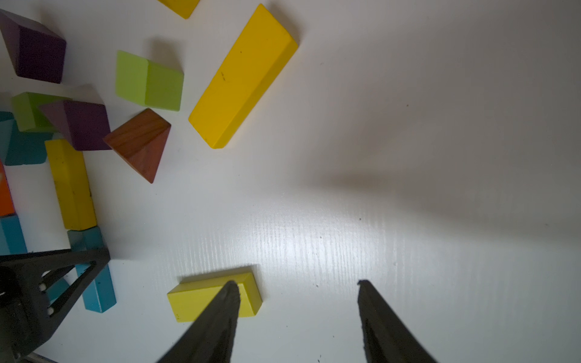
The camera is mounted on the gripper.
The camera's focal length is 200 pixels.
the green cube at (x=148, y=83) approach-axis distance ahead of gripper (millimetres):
91
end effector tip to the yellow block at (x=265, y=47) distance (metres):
0.132
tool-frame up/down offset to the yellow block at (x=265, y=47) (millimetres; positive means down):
-99
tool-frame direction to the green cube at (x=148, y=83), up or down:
up
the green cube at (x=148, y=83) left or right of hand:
left
